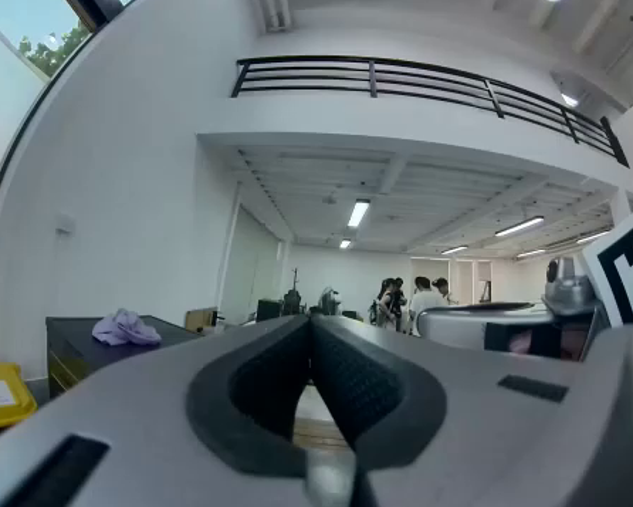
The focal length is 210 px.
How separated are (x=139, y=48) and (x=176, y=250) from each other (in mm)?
1632

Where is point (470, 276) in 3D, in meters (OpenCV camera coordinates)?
(4.774, 0.861, 6.015)

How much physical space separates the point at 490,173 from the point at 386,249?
409.9 cm

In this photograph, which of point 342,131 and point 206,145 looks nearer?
point 342,131

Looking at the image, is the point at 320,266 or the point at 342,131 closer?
the point at 342,131

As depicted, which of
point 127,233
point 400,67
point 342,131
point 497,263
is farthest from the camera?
point 497,263

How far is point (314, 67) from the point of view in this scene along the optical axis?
1.86m

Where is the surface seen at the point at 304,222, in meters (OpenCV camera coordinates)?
(-0.298, -0.774, 5.277)

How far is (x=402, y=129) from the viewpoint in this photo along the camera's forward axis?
1.53m

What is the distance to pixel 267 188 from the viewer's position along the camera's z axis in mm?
3484

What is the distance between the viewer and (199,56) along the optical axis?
1.28m

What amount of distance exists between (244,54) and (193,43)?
1.25 m

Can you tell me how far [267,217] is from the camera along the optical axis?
4.53m

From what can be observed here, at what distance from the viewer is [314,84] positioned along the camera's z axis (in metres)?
1.83

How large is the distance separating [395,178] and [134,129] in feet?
8.48

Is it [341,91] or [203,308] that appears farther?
[203,308]

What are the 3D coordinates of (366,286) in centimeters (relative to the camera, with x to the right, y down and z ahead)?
(150.8, 100.0, 645.3)

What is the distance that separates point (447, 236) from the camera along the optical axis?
4.62 metres

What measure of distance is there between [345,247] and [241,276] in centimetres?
353.9

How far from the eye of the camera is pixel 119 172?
972mm

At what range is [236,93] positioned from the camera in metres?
1.86

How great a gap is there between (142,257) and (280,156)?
74.11 inches

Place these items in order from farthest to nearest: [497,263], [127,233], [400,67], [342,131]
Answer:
[497,263] > [400,67] > [342,131] > [127,233]
